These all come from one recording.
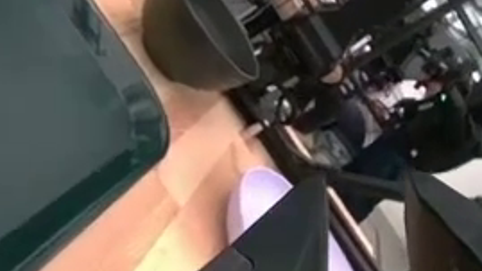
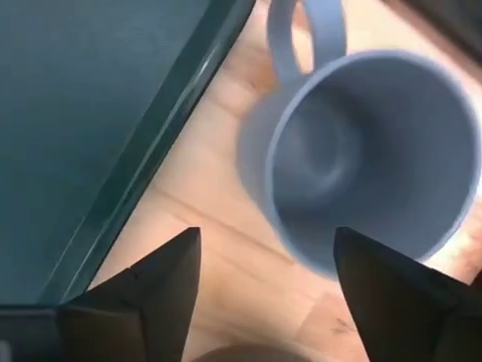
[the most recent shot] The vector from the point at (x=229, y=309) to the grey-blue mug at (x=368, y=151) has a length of 5.4 inches.
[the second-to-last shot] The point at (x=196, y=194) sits 21.2 inches from the camera.
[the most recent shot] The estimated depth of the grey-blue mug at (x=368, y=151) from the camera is 7.5 inches.
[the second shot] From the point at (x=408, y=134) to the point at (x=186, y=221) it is 5.2 inches.
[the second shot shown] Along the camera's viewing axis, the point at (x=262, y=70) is 7.7 inches out.
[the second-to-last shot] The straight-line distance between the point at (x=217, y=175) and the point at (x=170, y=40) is 5.7 inches.
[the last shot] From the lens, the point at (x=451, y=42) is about 8.4 inches away.
